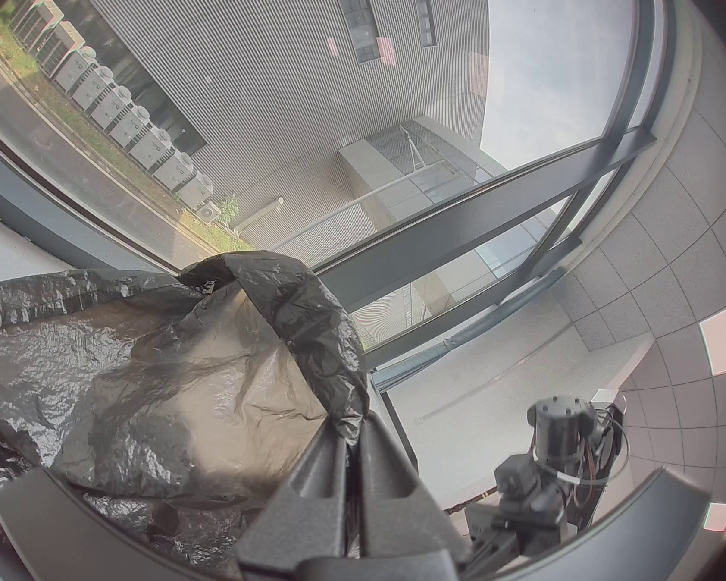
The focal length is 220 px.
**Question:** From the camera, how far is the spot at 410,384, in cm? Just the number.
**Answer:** 273

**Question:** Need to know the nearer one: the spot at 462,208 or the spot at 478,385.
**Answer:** spot at 462,208

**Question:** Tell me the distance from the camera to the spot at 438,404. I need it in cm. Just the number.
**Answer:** 260

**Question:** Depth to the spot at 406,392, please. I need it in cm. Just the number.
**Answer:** 270

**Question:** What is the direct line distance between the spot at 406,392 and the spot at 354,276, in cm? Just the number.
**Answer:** 249

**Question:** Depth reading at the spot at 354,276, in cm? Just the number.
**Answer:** 70

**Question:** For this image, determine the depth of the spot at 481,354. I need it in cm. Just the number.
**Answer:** 270

